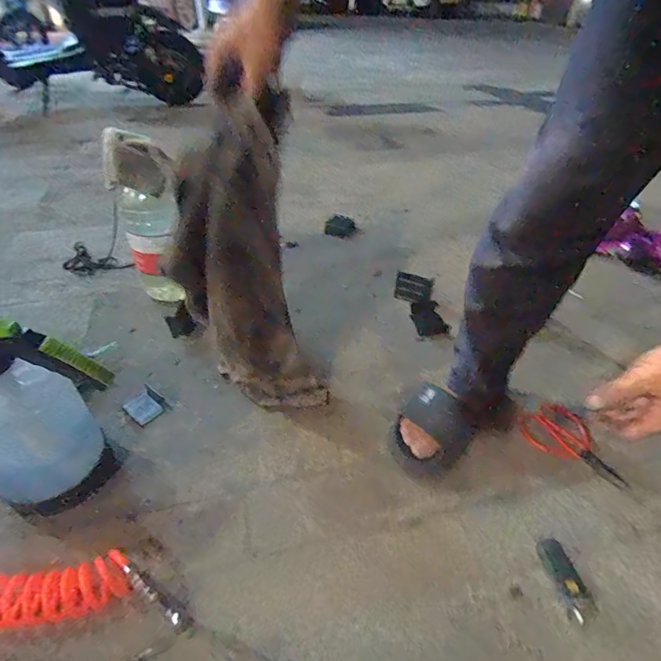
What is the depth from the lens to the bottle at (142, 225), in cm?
90.3
